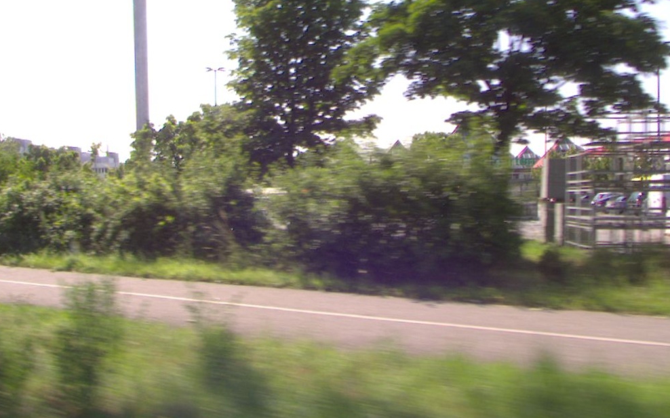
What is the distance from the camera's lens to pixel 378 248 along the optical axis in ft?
37.3

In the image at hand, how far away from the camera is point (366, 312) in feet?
28.7

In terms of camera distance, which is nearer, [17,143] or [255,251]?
[255,251]

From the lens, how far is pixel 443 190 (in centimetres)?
1122

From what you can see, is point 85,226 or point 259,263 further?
point 85,226

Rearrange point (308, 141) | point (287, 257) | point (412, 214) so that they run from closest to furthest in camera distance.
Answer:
point (412, 214), point (287, 257), point (308, 141)

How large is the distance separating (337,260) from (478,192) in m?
2.72

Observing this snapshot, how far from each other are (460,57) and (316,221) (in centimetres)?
649

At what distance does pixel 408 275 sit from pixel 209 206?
16.6 ft

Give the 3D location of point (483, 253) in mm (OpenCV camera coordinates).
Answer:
(2345, 673, 10896)

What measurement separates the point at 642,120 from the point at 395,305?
1155 centimetres

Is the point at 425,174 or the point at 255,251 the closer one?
the point at 425,174

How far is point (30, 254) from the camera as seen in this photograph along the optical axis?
15.7 metres

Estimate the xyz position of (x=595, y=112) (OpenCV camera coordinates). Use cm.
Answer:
(623, -223, 1660)

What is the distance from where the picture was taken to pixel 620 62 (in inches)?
509

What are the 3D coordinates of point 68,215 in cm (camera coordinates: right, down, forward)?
(-673, 16, 1626)

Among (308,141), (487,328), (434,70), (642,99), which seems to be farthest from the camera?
(308,141)

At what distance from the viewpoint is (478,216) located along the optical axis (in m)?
10.9

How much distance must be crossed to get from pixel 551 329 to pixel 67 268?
10.3 metres

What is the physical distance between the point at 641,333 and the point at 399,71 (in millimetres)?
9827

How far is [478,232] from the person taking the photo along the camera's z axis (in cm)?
1084

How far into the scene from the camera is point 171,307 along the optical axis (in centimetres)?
904

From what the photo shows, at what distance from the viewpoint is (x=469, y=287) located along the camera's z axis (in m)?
10.5
